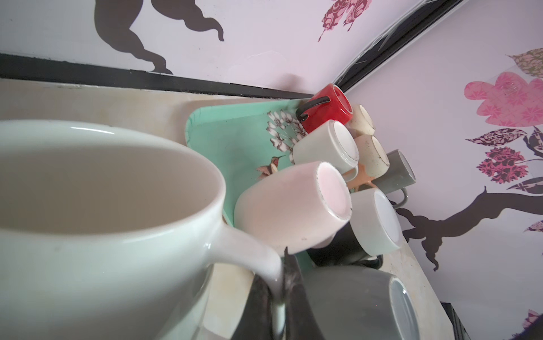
depth at the surface at (x=438, y=199) = 563mm.
z offset the surface at (x=423, y=97) from the surface at (x=269, y=19) = 254mm.
distance from camera to the surface at (x=342, y=223) = 156mm.
the surface at (x=241, y=299) compared to the surface at (x=478, y=136), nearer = The surface at (x=241, y=299).
range the surface at (x=241, y=299) to the surface at (x=465, y=51) = 703mm.
camera depth of the surface at (x=465, y=51) = 475mm.
